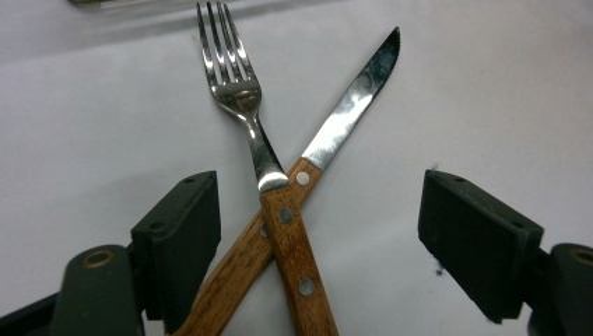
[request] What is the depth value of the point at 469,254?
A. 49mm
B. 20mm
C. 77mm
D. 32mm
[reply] C
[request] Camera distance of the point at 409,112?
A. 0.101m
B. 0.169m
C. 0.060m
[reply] B
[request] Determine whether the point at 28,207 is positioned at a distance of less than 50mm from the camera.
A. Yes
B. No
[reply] B
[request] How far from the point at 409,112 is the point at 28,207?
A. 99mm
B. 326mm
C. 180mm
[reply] C
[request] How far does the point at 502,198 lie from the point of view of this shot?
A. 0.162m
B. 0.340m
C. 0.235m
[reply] A
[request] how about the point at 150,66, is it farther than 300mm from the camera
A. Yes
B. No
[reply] B
